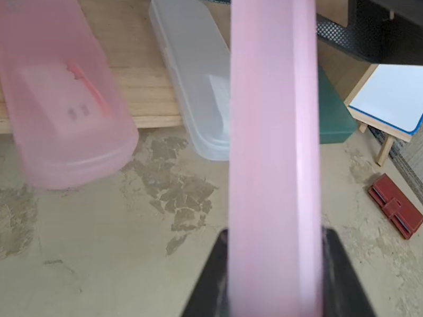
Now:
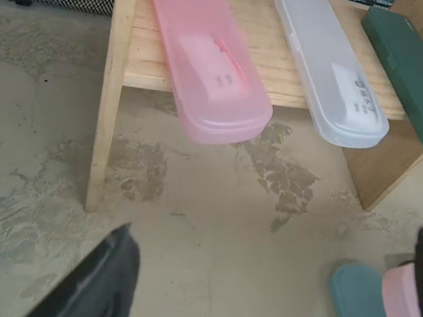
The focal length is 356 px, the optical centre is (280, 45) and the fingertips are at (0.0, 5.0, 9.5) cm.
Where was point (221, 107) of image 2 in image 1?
[74, 144]
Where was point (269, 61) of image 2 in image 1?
[140, 80]
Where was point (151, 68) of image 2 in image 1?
out of view
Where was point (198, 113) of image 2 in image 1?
[43, 156]
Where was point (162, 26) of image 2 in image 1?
out of view
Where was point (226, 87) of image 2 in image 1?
[81, 119]
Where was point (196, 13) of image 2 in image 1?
[43, 37]
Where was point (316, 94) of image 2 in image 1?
[190, 112]
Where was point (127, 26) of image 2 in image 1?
out of view
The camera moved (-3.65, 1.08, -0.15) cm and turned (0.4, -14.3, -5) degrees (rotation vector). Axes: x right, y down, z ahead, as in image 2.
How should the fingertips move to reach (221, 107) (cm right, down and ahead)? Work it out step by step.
In image 1: (74, 144)
Lens distortion: small
Without the rotation = (74, 144) rotated by (-0.4, 14.3, 5) degrees = (172, 123)
Shift in x = 172 − 221 = -49 px
Pixels from centre = 172 − 280 = -108 px
Depth = (focal length × move right − pixels from centre × move ahead) / shift = (356 × (-3.65) − (-108) × (-0.15)) / (-49) = (-1299.4 − 16.2) / (-49) = -1315.6 / (-49) = 26.8 cm
Right of the camera ≈ -4.5 cm
Down from the camera ≈ 4.4 cm
From the fingertips = (right, down, depth) − fingertips = (-4.5, 4.4, 26.8) − (0.0, 5.0, 9.5) = (-4.5, -0.6, 17.3) cm
Between the fingers? no
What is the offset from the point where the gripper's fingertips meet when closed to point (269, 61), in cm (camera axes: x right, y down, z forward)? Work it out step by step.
In image 1: (140, 80)
Lens distortion: small
Without the rotation = (140, 80) rotated by (-0.4, 14.3, 5) degrees = (233, 72)
Shift in x = 233 − 269 = -36 px
Pixels from centre = 233 − 280 = -47 px
Depth = (focal length × move right − pixels from centre × move ahead) / shift = (356 × (-3.65) − (-47) × (-0.15)) / (-36) = (-1299.4 − 7.05) / (-36) = -1306.45 / (-36) = 36.3 cm
Right of the camera ≈ -1.2 cm
Down from the camera ≈ 1.5 cm
From the fingertips = (right, down, depth) − fingertips = (-1.2, 1.5, 36.3) − (0.0, 5.0, 9.5) = (-1.2, -3.5, 26.8) cm
Between the fingers? no
